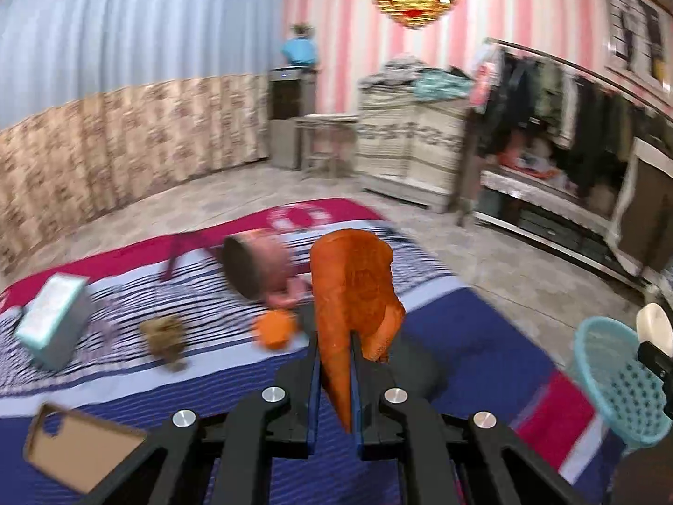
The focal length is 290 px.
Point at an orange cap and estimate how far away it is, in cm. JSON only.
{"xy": [276, 330], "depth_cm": 27.0}
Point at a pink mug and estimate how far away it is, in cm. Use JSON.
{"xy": [255, 271], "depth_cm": 29.0}
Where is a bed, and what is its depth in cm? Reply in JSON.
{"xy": [474, 341], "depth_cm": 28.1}
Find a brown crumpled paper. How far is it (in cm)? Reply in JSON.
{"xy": [164, 334], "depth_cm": 22.7}
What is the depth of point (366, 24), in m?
1.870
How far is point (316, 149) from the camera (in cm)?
257.5
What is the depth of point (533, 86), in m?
1.159
